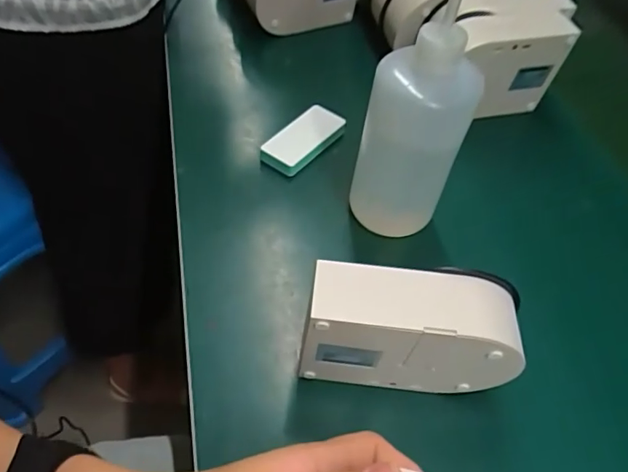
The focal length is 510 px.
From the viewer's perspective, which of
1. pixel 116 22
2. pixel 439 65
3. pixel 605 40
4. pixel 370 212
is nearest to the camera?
pixel 439 65

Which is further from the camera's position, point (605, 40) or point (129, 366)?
point (129, 366)

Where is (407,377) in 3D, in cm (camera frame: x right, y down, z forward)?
(6.4, 9.8, 35.6)

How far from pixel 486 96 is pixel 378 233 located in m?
0.202

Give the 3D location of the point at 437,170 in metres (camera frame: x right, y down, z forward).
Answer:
(0.096, -0.050, 0.415)

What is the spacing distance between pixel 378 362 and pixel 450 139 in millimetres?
169

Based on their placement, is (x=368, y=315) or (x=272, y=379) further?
(x=272, y=379)

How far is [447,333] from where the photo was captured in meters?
0.298

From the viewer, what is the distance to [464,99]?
349mm

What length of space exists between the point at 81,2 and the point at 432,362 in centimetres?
49.3

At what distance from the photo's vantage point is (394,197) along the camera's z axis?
449 mm

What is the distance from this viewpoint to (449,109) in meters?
0.356

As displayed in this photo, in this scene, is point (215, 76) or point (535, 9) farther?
point (215, 76)

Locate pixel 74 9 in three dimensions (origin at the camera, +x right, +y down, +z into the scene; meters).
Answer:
(-0.251, -0.236, 0.529)

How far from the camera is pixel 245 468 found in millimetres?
208

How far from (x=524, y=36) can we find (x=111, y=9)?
42.0 cm

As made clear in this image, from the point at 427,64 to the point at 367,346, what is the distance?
7.59 inches

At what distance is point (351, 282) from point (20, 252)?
28.11 inches

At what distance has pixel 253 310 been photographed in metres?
0.407

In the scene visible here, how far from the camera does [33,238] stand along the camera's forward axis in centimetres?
82.9

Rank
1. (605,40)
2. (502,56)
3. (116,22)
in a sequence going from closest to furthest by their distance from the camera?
(502,56) → (116,22) → (605,40)

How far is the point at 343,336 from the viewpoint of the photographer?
0.310m

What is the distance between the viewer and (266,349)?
0.383m
